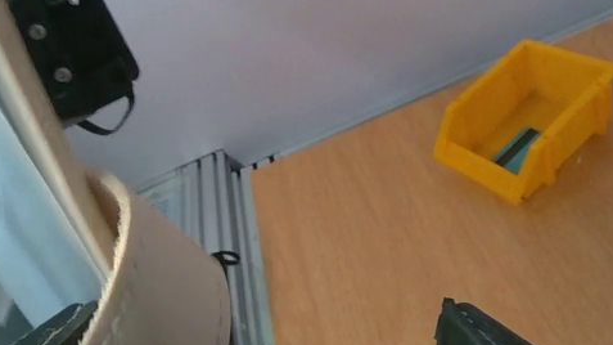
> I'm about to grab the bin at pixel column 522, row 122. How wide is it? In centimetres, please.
13.5 cm
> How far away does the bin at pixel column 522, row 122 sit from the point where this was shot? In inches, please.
24.6 in
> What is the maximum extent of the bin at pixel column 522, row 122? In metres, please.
0.190 m
